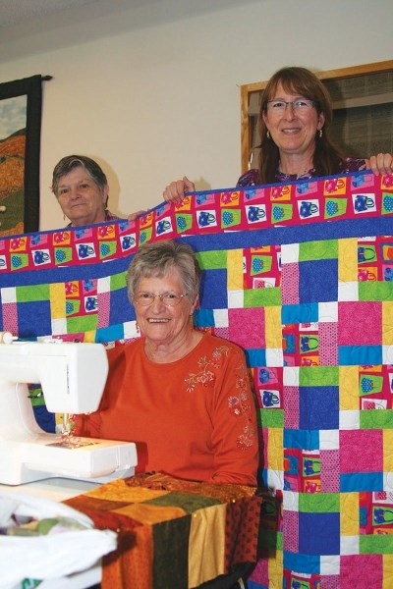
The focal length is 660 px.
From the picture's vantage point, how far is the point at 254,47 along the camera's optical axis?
3.62 m

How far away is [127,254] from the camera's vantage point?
2.34m

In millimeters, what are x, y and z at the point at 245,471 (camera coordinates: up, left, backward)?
(-461, -126, -1726)

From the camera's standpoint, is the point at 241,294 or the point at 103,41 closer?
the point at 241,294

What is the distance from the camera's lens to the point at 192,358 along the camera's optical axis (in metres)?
1.92

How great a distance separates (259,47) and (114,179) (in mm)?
1171

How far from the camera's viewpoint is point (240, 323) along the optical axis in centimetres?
209

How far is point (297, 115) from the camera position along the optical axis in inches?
87.2

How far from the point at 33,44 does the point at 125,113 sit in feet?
2.92

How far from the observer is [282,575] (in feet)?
6.38

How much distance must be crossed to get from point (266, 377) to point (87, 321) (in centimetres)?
74

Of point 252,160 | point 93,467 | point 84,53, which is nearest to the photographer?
point 93,467

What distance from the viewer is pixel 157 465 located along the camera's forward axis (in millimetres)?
1842

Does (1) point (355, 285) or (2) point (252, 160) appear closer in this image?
(1) point (355, 285)

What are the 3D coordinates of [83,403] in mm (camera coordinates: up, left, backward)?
(-240, 249, -1456)

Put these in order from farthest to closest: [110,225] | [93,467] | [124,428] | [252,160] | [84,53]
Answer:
[84,53]
[252,160]
[110,225]
[124,428]
[93,467]

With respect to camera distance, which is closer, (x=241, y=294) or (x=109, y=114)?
(x=241, y=294)

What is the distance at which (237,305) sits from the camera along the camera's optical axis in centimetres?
210

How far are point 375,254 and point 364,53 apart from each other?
71.8 inches

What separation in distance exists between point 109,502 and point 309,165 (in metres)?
1.44

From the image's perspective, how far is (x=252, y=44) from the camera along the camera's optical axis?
11.9ft

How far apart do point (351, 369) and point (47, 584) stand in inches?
46.4

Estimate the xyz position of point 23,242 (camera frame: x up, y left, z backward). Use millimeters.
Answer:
(195, 656, -2512)
